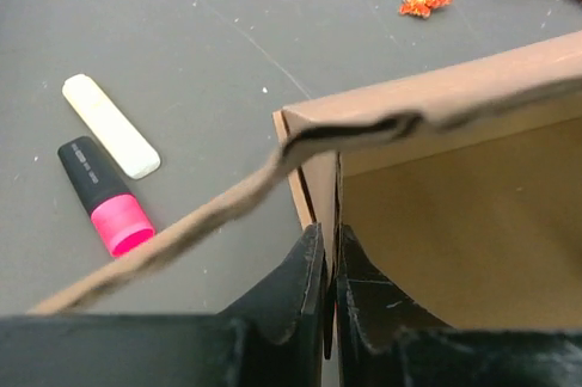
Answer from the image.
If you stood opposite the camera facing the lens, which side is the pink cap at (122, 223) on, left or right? right
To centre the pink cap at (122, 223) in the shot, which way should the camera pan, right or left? left
